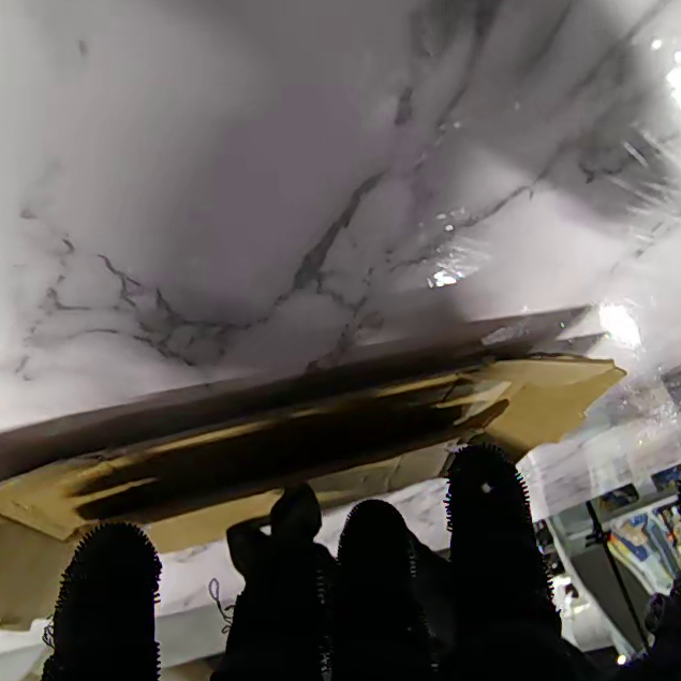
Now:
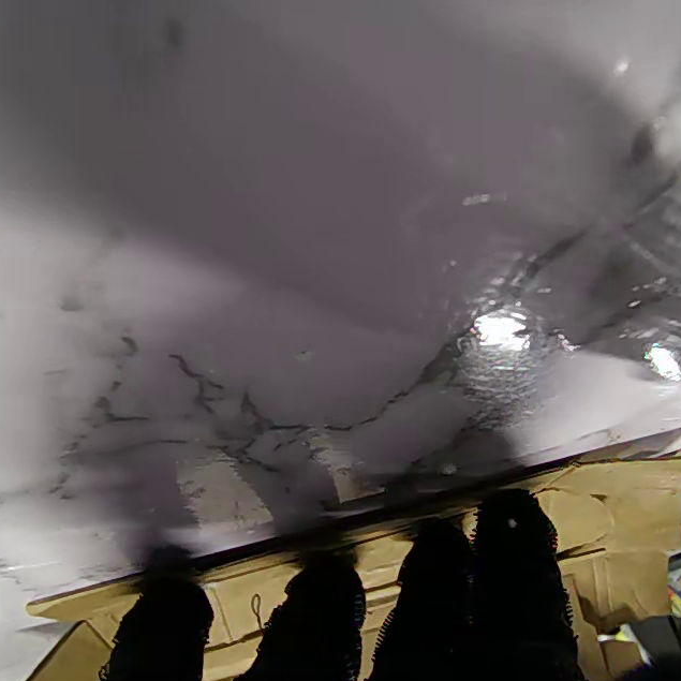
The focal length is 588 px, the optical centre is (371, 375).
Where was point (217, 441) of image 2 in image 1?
[141, 332]
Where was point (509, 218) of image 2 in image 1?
[326, 159]
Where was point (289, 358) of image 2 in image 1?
[187, 262]
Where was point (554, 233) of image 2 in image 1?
[363, 170]
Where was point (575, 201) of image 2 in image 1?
[370, 148]
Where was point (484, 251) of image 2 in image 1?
[315, 183]
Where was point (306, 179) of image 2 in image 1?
[176, 131]
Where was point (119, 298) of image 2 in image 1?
[60, 210]
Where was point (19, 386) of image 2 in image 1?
out of view
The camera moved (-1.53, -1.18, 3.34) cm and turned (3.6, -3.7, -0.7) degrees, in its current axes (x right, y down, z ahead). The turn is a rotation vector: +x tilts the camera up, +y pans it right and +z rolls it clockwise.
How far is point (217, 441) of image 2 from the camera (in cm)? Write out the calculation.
In image 1: (141, 332)
Lens distortion: small
With the camera's turn undone = (141, 332) rotated by (-3.6, 3.7, 0.7) degrees = (185, 367)
Disparity in y = 367 − 441 = -74 px
Pixels from centre = 367 − 375 = -8 px
Depth = (focal length × move down − pixels from centre × move ahead) / disparity = (588 × (-1.18) − (-8) × 3.34) / (-74) = (-693.84 − (-26.72)) / (-74) = -667.12 / (-74) = 9.0 cm
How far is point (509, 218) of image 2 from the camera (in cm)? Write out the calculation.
In image 1: (326, 159)
Lens distortion: small
With the camera's turn undone = (326, 159) rotated by (-3.6, 3.7, 0.7) degrees = (367, 200)
Disparity in x = 367 − 509 = -142 px
Pixels from centre = 367 − 371 = -4 px
Depth = (focal length × move right − pixels from centre × move ahead) / disparity = (588 × (-1.53) − (-4) × 3.34) / (-142) = (-899.64 − (-13.36)) / (-142) = -886.28 / (-142) = 6.2 cm
